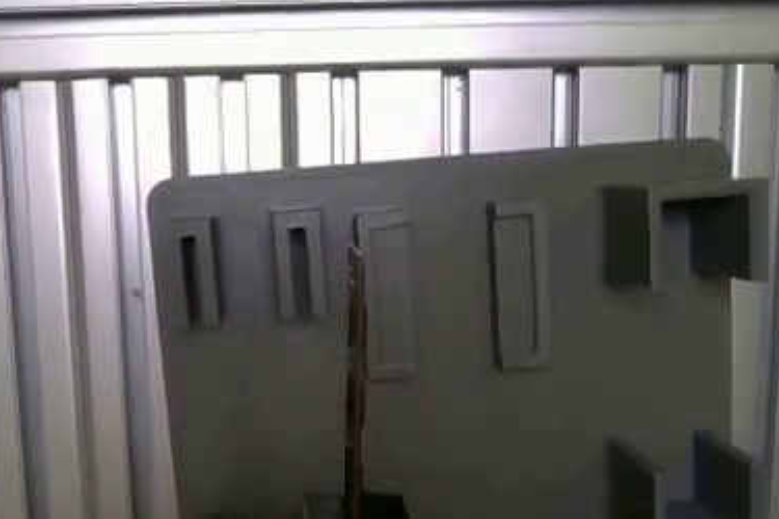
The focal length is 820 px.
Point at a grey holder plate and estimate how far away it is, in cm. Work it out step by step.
Position in the image: (547, 287)
Edges: (167, 384), (728, 384)
Size in the image = 728 - 167 = 561 px
Actual size: about 20.6 cm
Depth = focal length * actual size / size in the image = 820 * 20.6 / 561 = 30.1 cm
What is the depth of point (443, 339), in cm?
29.5
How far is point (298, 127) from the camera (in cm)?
29.3
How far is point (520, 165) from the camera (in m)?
0.29
